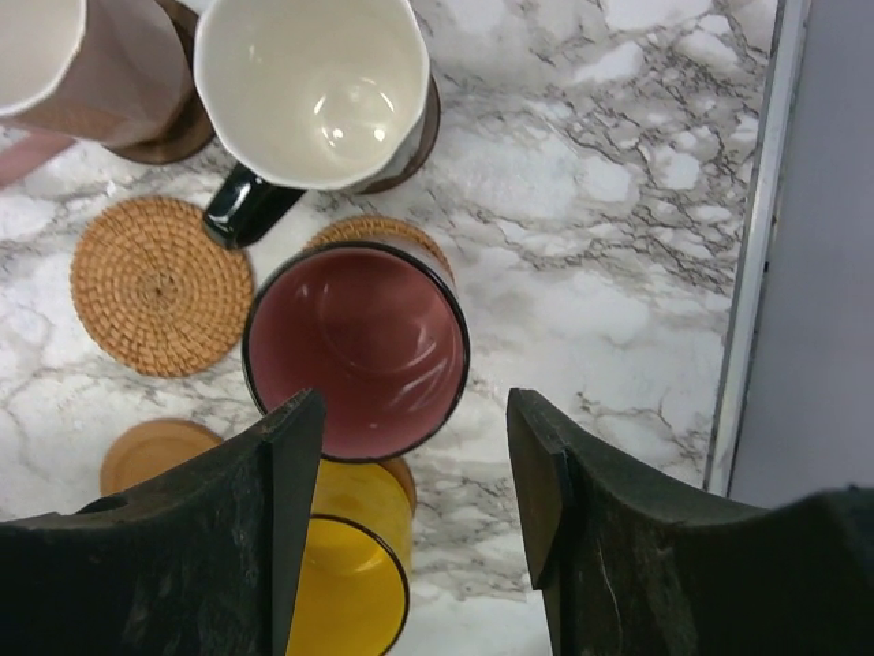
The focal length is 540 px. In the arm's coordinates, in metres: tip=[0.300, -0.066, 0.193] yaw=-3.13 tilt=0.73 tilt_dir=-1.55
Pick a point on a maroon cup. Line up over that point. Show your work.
Maroon cup: at (357, 321)
Going straight down, the gripper lands at: (424, 318)
Offset right in the picture ≈ -0.039 m
Offset up in the picture ≈ -0.002 m
Picture right, in the arm's axes = (cos(yaw), sin(yaw)) = (cos(-3.13), sin(-3.13)) = (-1.000, -0.012)
Picture up, in the arm's axes = (-sin(yaw), cos(yaw)) = (0.012, -1.000)
Move = offset right × picture right + offset up × picture up = -0.039 × (-1.000, -0.012) + (-0.002) × (0.012, -1.000) = (0.039, 0.002) m
Goal = tip + move = (0.300, -0.066) + (0.039, 0.002) = (0.339, -0.064) m
Distance to move = √(0.039² + 0.002²) = 0.039 m
Lined up to begin with (within 0.02 m)? 0.039 ≥ 0.02, so no
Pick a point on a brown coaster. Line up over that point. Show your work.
Brown coaster: at (153, 447)
Going straight down, the gripper lands at: (424, 318)
Offset right in the picture ≈ -0.172 m
Offset up in the picture ≈ -0.082 m
Picture right, in the arm's axes = (cos(yaw), sin(yaw)) = (cos(-3.13), sin(-3.13)) = (-1.000, -0.012)
Picture up, in the arm's axes = (-sin(yaw), cos(yaw)) = (0.012, -1.000)
Move = offset right × picture right + offset up × picture up = -0.172 × (-1.000, -0.012) + (-0.082) × (0.012, -1.000) = (0.171, 0.084) m
Goal = tip + move = (0.300, -0.066) + (0.171, 0.084) = (0.471, 0.018) m
Distance to move = √(0.171² + 0.084²) = 0.191 m
Lined up to begin with (within 0.02 m)? 0.191 ≥ 0.02, so no
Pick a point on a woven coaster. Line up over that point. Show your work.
Woven coaster: at (161, 297)
Going straight down, the gripper lands at: (424, 318)
Offset right in the picture ≈ -0.157 m
Offset up in the picture ≈ 0.013 m
Picture right, in the arm's axes = (cos(yaw), sin(yaw)) = (cos(-3.13), sin(-3.13)) = (-1.000, -0.012)
Picture up, in the arm's axes = (-sin(yaw), cos(yaw)) = (0.012, -1.000)
Move = offset right × picture right + offset up × picture up = -0.157 × (-1.000, -0.012) + 0.013 × (0.012, -1.000) = (0.157, -0.011) m
Goal = tip + move = (0.300, -0.066) + (0.157, -0.011) = (0.457, -0.077) m
Distance to move = √(0.157² + (-0.011)²) = 0.157 m
Lined up to begin with (within 0.02 m)? 0.157 ≥ 0.02, so no
